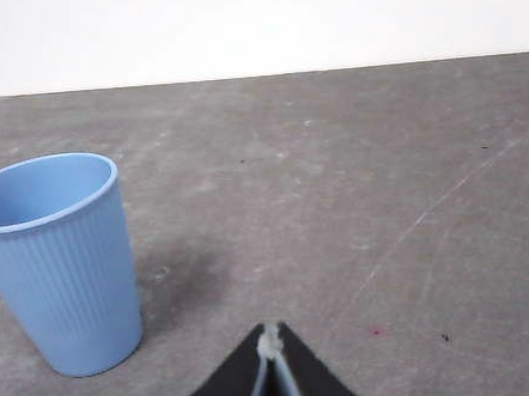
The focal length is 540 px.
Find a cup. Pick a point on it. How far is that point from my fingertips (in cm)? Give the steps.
Where the fingertips would meet: at (271, 336), depth ≈ 13.4 cm
Cup: at (42, 225), depth ≈ 24.3 cm
Forward = object depth - fingertip depth = 24.3 - 13.4 = 10.9 cm
Right of the fingertips ≈ -10.3 cm
Down from the fingertips ≈ -2.9 cm
Total distance = sqrt(forward^2 + right^2 + down^2) = sqrt(10.9^2 + (-10.3)^2 + (-2.9)^2) = 15.3 cm
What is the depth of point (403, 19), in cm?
68.9
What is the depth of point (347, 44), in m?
0.72
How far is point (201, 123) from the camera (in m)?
0.63
